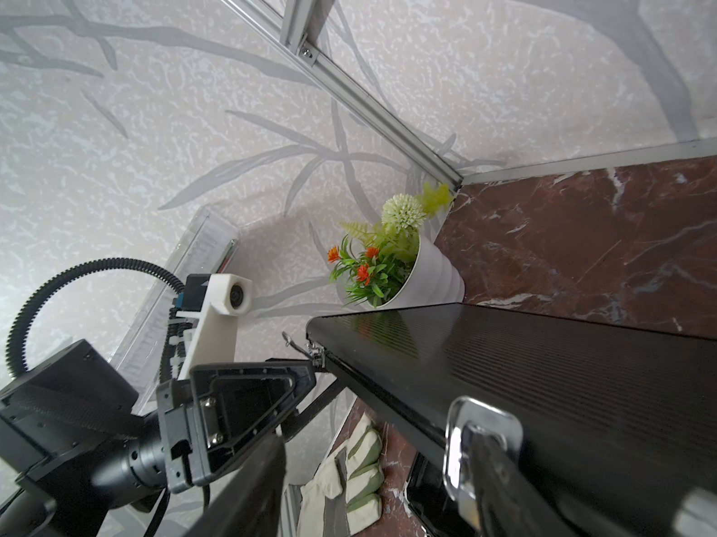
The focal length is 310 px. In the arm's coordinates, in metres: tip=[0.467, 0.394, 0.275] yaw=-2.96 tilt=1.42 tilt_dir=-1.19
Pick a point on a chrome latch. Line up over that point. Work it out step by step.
Chrome latch: at (473, 418)
Spot straight below the gripper: (446, 473)
Error right in the picture ~ 0.023 m
Error up in the picture ~ 0.007 m
Picture right, in the arm's axes = (cos(yaw), sin(yaw)) = (cos(-2.96), sin(-2.96)) = (-0.984, -0.181)
Picture up, in the arm's axes = (-sin(yaw), cos(yaw)) = (0.181, -0.984)
Move = error right * picture right + error up * picture up = 0.023 * (-0.984, -0.181) + 0.007 * (0.181, -0.984) = (-0.021, -0.011) m
Target = tip + move = (0.467, 0.394) + (-0.021, -0.011) = (0.446, 0.383) m
Length of the move = sqrt((-0.021)**2 + (-0.011)**2) = 0.024 m
Already lined up (within 0.02 m)? 0.024 >= 0.02, so no
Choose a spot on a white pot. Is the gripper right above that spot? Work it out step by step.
White pot: at (434, 284)
Spot straight below the gripper: (446, 473)
Error right in the picture ~ -0.101 m
Error up in the picture ~ 0.280 m
Picture right, in the arm's axes = (cos(yaw), sin(yaw)) = (cos(-2.96), sin(-2.96)) = (-0.984, -0.181)
Picture up, in the arm's axes = (-sin(yaw), cos(yaw)) = (0.181, -0.984)
Move = error right * picture right + error up * picture up = -0.101 * (-0.984, -0.181) + 0.280 * (0.181, -0.984) = (0.150, -0.257) m
Target = tip + move = (0.467, 0.394) + (0.150, -0.257) = (0.617, 0.137) m
Length of the move = sqrt(0.150**2 + (-0.257)**2) = 0.298 m
Lined up (within 0.02 m)? 0.298 >= 0.02, so no
